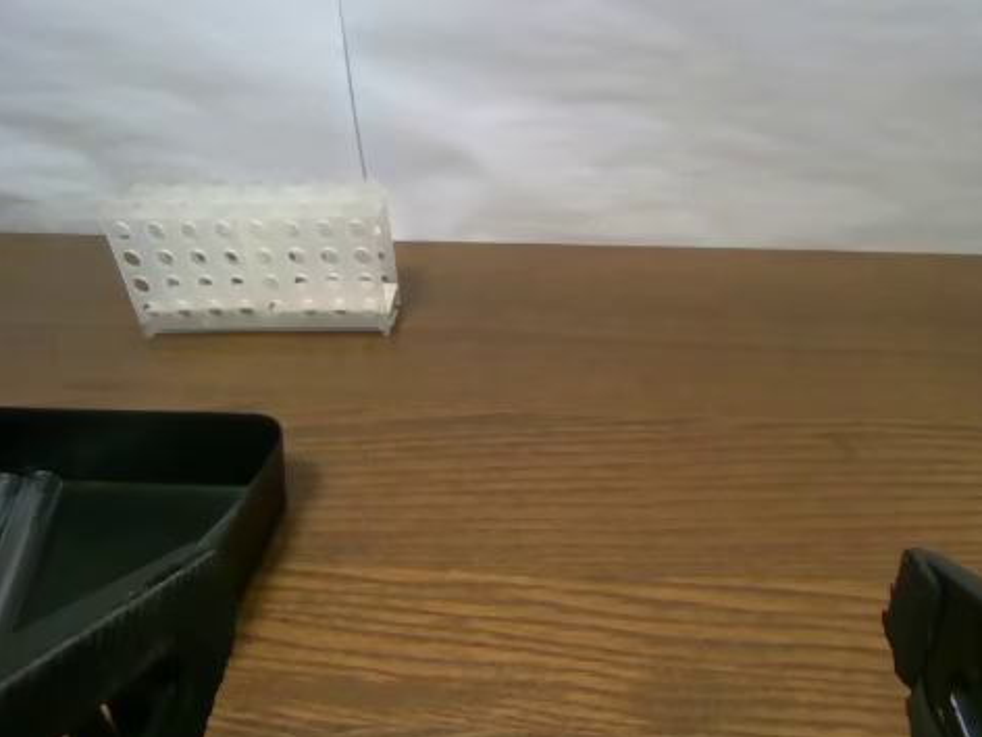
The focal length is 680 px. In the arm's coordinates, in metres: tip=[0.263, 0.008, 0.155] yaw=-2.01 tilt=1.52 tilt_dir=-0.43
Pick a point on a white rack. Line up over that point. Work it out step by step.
White rack: at (263, 257)
Where the gripper would land: below the picture
Error right in the picture ≈ -0.206 m
Error up in the picture ≈ 0.357 m
Picture right, in the arm's axes = (cos(yaw), sin(yaw)) = (cos(-2.01), sin(-2.01)) = (-0.425, -0.905)
Picture up, in the arm's axes = (-sin(yaw), cos(yaw)) = (0.905, -0.425)
Move = error right * picture right + error up * picture up = -0.206 * (-0.425, -0.905) + 0.357 * (0.905, -0.425) = (0.411, 0.035) m
Target = tip + move = (0.263, 0.008) + (0.411, 0.035) = (0.674, 0.043) m
Length of the move = sqrt(0.411^2 + 0.035^2) = 0.412 m
Lined up before the move (within 0.02 m)? 0.412 >= 0.02, so no
